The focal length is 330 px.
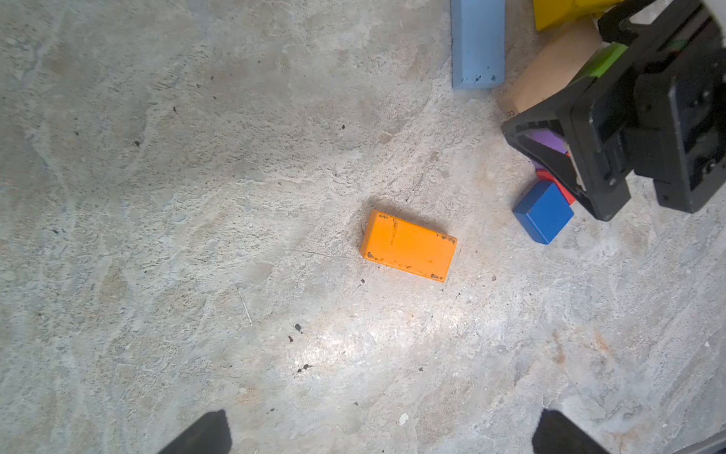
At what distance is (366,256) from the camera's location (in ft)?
0.661

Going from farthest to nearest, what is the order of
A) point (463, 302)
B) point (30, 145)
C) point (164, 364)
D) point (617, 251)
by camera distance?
point (617, 251)
point (463, 302)
point (164, 364)
point (30, 145)

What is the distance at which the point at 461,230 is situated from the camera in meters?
0.227

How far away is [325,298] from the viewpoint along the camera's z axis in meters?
0.214

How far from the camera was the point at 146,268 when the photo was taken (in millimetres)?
192

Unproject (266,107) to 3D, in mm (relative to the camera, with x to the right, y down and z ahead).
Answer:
(-54, -63, 193)

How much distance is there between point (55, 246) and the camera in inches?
7.19

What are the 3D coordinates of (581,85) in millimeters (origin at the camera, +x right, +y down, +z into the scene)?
(95, -57, 140)

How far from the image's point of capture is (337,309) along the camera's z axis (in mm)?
217

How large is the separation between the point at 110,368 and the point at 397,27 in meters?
0.249

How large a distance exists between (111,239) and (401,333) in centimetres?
17.9

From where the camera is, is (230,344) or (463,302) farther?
(463,302)

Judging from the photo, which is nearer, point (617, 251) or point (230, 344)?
point (230, 344)

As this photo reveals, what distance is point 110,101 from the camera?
0.179 m

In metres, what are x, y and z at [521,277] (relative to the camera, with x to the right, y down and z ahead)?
(0.121, 0.037, 0.241)

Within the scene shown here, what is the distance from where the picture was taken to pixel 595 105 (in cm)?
12.5

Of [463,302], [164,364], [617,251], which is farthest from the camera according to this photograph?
[617,251]

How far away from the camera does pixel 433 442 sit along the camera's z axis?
0.804 ft

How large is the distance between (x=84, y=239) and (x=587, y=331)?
352mm

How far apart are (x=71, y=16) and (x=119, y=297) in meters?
0.133

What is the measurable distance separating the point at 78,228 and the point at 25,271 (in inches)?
1.29

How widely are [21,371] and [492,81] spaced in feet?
1.007

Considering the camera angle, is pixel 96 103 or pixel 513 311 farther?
pixel 513 311
